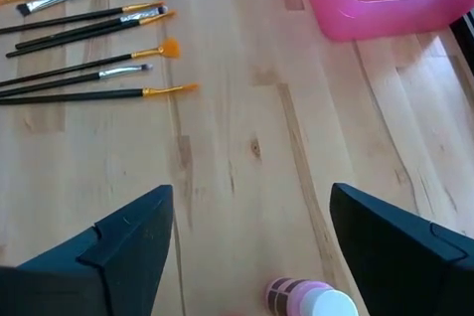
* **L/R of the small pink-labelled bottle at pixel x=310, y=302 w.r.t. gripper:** right
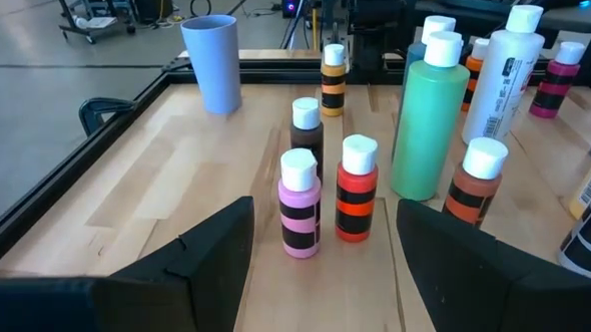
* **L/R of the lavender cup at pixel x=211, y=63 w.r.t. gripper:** left
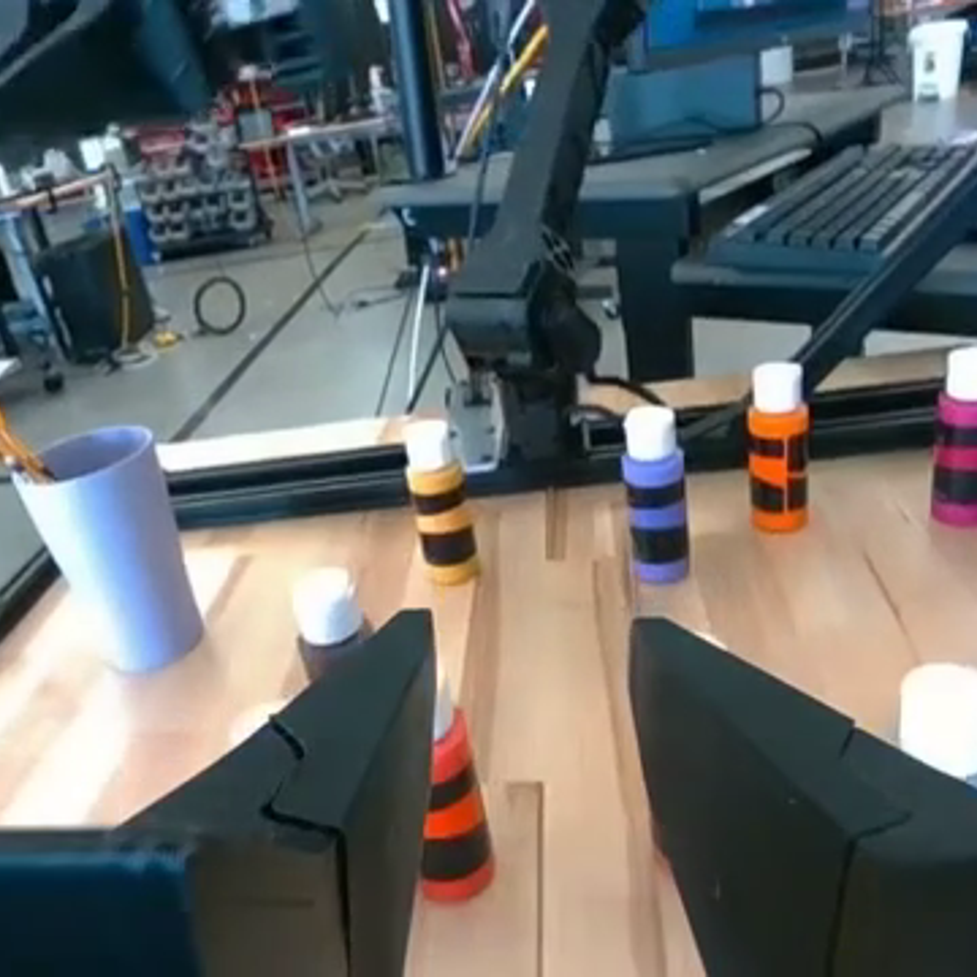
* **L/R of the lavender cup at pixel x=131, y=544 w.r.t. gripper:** left
